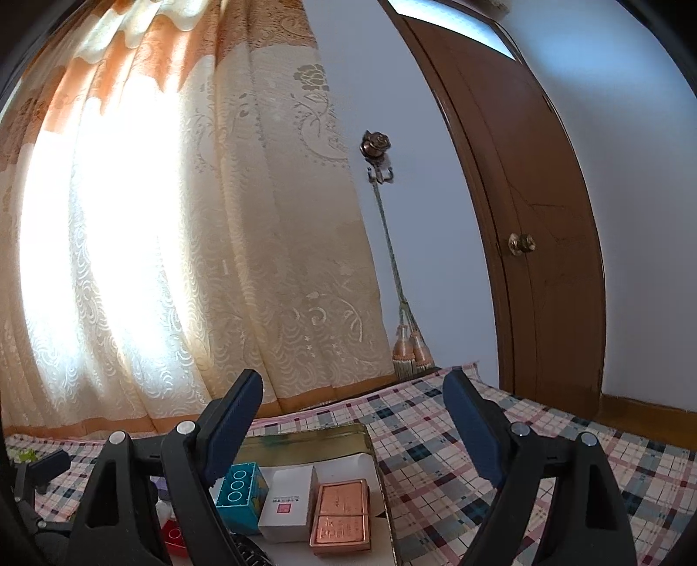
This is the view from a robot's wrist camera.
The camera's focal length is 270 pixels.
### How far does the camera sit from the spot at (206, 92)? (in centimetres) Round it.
31cm

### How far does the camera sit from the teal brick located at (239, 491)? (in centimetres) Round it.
17cm

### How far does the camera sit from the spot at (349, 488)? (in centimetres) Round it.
19cm

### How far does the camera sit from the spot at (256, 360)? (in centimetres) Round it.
39cm

